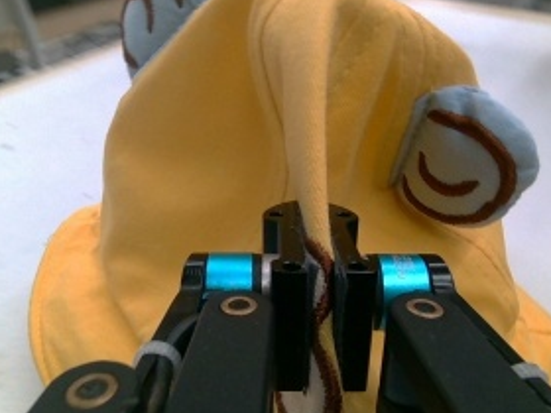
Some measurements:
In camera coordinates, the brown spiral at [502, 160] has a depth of 5.7 in.
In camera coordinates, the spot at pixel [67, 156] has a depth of 11.9 in.
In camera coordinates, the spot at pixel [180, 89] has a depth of 6.4 in.
